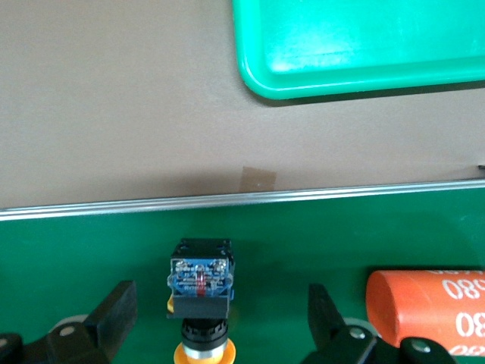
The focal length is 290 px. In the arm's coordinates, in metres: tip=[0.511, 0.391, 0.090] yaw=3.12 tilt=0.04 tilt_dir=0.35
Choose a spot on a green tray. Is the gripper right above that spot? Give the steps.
Green tray: at (301, 48)
Where the gripper would land: (225, 290)
Error right in the picture ≈ 0.056 m
Error up in the picture ≈ 0.156 m
Picture right, in the arm's axes = (cos(yaw), sin(yaw)) = (cos(3.12), sin(3.12)) = (-1.000, 0.022)
Picture up, in the arm's axes = (-sin(yaw), cos(yaw)) = (-0.022, -1.000)
Move = error right × picture right + error up × picture up = 0.056 × (-1.000, 0.022) + 0.156 × (-0.022, -1.000) = (-0.059, -0.155) m
Target = tip + move = (0.511, 0.391) + (-0.059, -0.155) = (0.452, 0.236) m
Length of the move = √((-0.059)² + (-0.155)²) = 0.166 m
Lined up (within 0.02 m)? 0.166 ≥ 0.02, so no
